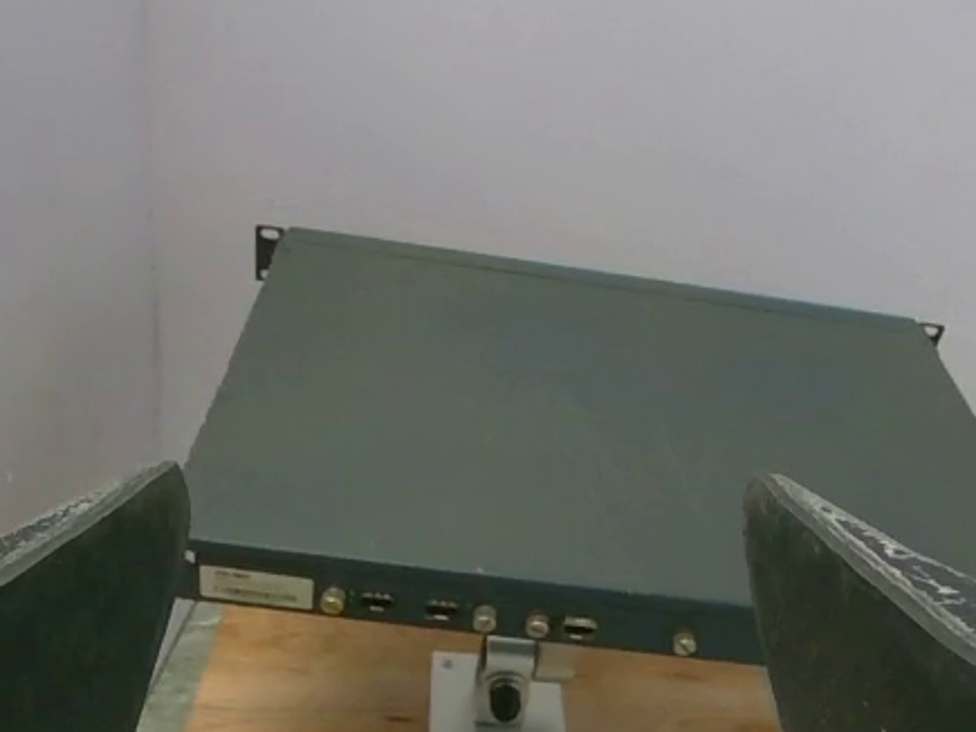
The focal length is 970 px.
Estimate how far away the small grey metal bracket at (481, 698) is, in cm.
73.9
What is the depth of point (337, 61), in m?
0.690
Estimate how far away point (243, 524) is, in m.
0.433
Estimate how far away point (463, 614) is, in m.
0.439
